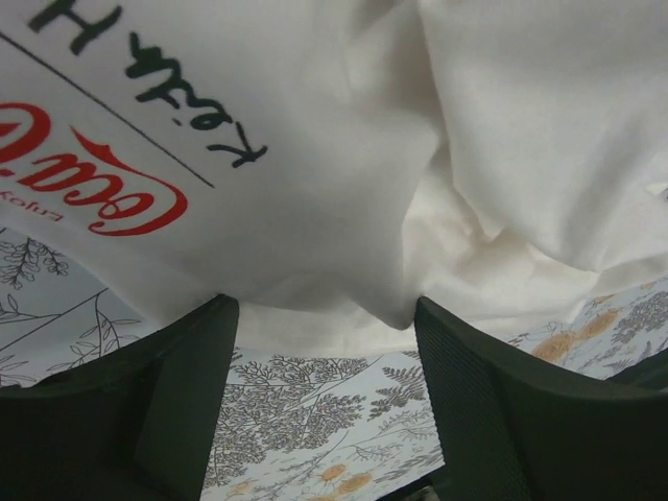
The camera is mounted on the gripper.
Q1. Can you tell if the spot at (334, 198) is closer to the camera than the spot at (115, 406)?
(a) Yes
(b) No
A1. b

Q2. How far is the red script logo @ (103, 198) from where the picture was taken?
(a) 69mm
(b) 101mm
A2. b

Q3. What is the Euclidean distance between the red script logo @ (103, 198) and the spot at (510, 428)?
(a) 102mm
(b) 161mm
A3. a

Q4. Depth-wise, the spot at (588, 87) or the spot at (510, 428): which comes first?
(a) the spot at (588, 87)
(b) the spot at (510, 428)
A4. b

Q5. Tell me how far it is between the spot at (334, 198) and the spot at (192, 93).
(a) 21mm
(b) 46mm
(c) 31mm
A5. b

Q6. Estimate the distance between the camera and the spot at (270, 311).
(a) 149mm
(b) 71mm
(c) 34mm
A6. a

